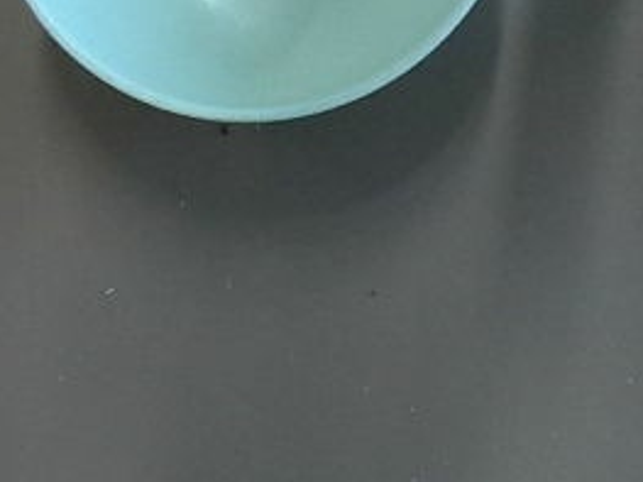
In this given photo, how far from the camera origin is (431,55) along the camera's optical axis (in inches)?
12.98

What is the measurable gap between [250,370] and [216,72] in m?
0.09

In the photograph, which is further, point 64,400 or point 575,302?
point 64,400

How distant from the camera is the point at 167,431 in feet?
1.11

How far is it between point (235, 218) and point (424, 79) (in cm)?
6.9

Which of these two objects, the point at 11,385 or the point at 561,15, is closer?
the point at 561,15

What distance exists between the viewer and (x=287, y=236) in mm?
334

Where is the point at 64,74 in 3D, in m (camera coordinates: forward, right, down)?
(0.347, -0.077, -0.050)

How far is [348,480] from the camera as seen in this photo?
32.9cm

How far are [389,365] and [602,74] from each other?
0.10m

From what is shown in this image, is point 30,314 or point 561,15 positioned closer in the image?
point 561,15

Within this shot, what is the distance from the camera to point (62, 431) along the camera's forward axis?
343 millimetres

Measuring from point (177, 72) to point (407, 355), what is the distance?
0.338 feet

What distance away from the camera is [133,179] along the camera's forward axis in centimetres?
34.3

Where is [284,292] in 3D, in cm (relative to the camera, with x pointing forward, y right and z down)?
(33.4, -1.1, 1.5)

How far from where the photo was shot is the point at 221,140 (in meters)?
0.34

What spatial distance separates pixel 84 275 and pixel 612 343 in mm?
157

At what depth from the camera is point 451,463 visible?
32.4cm

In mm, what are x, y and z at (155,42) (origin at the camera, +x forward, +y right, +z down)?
(314, -45, -54)

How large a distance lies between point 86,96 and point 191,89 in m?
0.06

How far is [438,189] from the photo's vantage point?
328 mm
